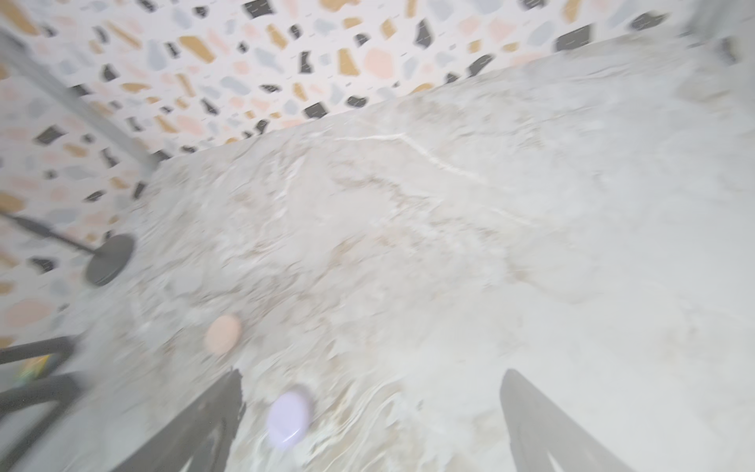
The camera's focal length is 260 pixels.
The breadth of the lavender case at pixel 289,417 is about 1.9 inches.
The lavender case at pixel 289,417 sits 11.5 inches from the camera.
